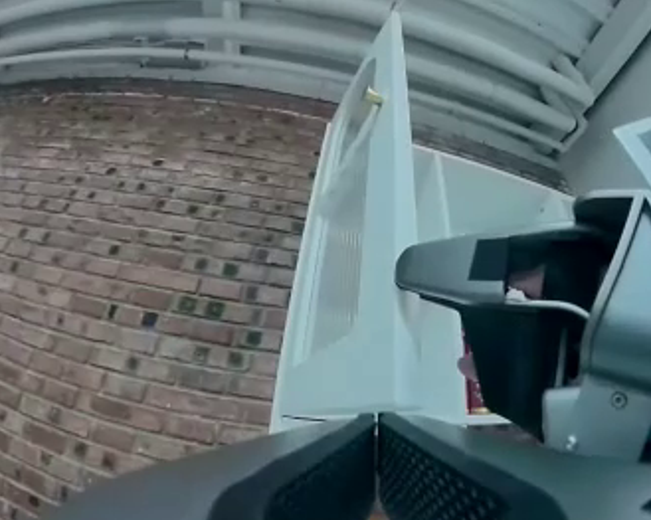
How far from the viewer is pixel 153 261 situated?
814mm

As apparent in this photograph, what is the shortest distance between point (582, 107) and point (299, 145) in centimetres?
132.3

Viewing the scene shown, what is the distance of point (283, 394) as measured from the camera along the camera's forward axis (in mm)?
377

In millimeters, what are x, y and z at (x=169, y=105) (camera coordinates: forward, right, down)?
(1184, -700, -670)

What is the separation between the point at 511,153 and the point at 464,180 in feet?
2.905

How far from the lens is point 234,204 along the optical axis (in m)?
0.943

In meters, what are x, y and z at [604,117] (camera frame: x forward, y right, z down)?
(1.011, 1.352, -0.730)

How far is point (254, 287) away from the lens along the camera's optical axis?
2.658 feet

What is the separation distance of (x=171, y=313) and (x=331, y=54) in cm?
111.3

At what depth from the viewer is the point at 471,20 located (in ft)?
3.669

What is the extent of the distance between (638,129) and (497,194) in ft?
2.712

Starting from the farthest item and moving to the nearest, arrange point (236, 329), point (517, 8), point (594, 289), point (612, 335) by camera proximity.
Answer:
point (517, 8)
point (236, 329)
point (594, 289)
point (612, 335)

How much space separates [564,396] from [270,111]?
54.01 inches

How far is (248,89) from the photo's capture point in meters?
1.294

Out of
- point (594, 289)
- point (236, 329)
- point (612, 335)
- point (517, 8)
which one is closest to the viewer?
point (612, 335)

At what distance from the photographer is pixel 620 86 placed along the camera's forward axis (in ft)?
2.949

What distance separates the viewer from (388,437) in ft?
0.306

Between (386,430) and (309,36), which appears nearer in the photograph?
(386,430)

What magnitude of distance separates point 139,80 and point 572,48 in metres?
2.225

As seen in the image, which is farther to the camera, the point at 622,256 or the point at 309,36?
the point at 309,36

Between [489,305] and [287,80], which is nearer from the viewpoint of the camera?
[489,305]

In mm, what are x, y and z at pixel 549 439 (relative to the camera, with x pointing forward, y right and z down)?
(80, 79, 67)

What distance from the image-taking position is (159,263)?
31.96 inches
